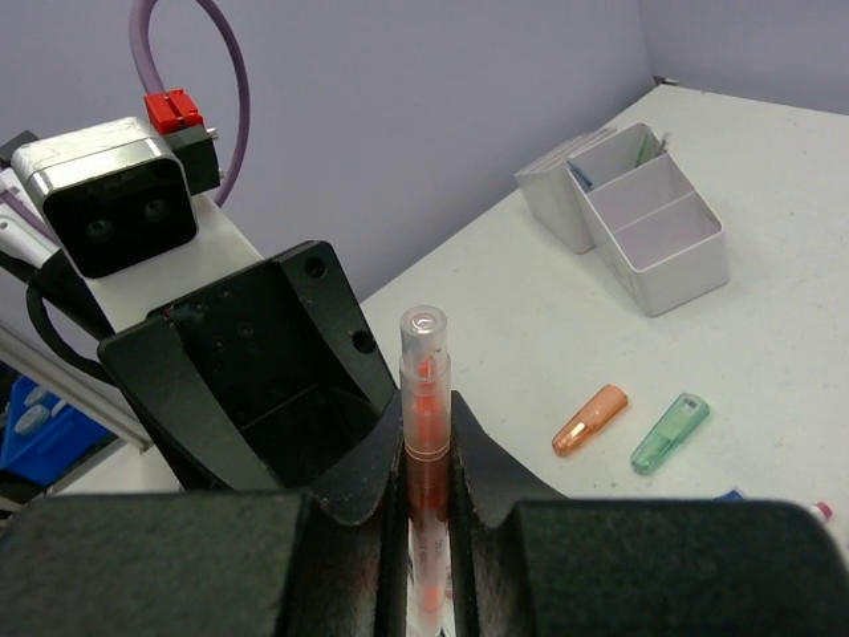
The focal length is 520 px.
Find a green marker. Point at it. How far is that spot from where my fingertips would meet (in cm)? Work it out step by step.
Where the fingertips would meet: at (430, 389), depth ≈ 14.9 cm
Green marker: at (687, 410), depth ≈ 45.2 cm
Ahead = object depth - fingertip depth = 45.2 - 14.9 = 30.3 cm
Right of the fingertips ≈ 22.2 cm
Down from the fingertips ≈ 5.5 cm
Total distance = √(ahead² + right² + down²) = √(30.3² + 22.2² + 5.5²) = 38.0 cm
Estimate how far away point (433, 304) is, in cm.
73.8
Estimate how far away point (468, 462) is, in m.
0.090
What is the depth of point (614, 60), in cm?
85.8
